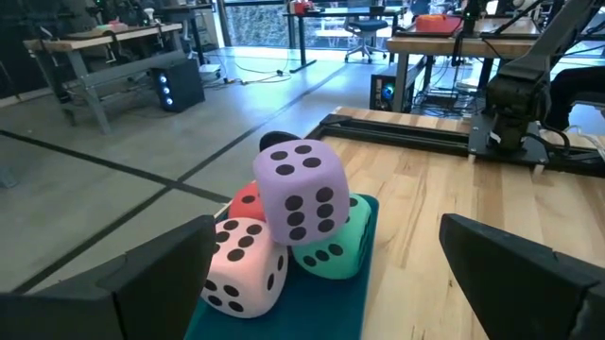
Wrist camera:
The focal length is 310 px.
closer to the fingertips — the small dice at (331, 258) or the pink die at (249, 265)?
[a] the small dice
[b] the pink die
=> [b] the pink die
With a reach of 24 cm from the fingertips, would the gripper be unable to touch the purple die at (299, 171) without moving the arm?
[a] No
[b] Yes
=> [a] No
